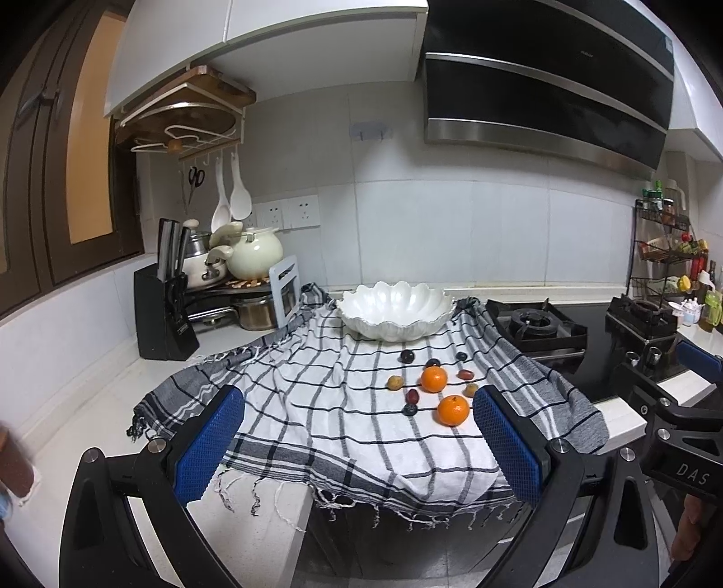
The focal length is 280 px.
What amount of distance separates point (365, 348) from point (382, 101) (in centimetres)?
65.1

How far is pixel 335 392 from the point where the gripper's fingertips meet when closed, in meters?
0.337

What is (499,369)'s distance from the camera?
1.466ft

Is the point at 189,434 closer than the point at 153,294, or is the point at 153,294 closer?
the point at 189,434

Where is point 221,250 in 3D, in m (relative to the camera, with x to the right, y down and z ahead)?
(-0.308, -0.127, 0.563)

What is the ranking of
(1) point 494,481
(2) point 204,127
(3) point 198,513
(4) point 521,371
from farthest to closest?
(2) point 204,127 > (4) point 521,371 > (1) point 494,481 > (3) point 198,513

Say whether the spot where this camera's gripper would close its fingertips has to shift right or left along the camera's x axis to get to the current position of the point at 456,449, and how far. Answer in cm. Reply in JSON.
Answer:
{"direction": "right", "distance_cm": 12.6}

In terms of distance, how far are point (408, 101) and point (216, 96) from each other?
0.497 meters

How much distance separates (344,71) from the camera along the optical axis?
0.504 m

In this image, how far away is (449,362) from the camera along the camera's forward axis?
0.500 meters

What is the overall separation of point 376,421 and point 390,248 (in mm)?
514

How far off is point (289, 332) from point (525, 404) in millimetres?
522

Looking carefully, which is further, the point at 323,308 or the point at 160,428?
the point at 323,308

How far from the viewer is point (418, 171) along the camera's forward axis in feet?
2.221

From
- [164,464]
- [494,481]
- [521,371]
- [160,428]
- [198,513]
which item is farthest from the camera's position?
[521,371]

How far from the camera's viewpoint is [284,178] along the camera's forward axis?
71.7cm

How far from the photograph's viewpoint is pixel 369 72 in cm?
52.0

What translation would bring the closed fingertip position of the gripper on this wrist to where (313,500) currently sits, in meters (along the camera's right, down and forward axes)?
(-0.053, 0.194, 0.139)

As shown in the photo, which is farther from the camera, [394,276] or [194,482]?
[394,276]

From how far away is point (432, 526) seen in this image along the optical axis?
320 mm

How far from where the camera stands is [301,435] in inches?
13.79

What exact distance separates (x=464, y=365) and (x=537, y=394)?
0.157 metres

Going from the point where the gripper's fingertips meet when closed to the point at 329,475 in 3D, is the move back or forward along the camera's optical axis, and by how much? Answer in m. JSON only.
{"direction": "forward", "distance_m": 0.158}

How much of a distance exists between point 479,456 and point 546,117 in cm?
75.6

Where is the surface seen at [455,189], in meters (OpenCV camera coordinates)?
(0.266, -0.322, 0.684)

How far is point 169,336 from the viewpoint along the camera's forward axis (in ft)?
1.740

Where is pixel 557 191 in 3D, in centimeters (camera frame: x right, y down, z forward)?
(61.0, -35.3, 63.4)
